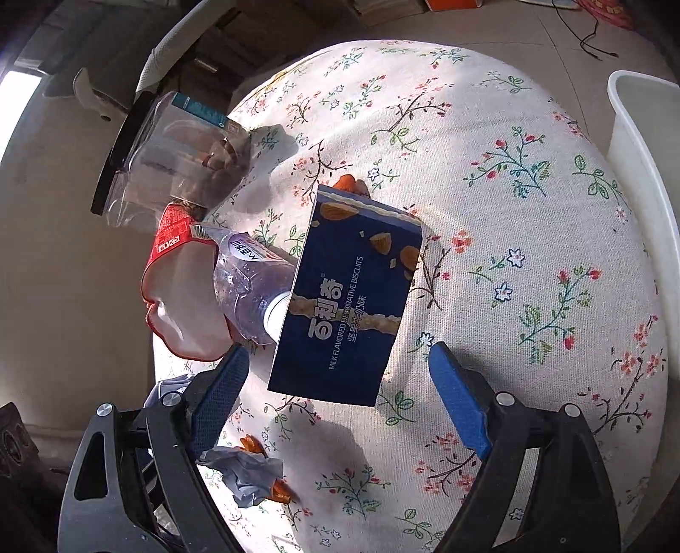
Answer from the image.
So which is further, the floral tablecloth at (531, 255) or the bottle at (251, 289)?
The bottle.
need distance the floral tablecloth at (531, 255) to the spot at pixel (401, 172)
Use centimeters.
9 cm.
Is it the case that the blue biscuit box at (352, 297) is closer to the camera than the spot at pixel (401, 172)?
Yes.
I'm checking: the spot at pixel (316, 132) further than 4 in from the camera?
Yes.
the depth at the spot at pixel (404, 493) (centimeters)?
11 cm.
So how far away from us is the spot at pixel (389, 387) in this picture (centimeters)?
13 cm.
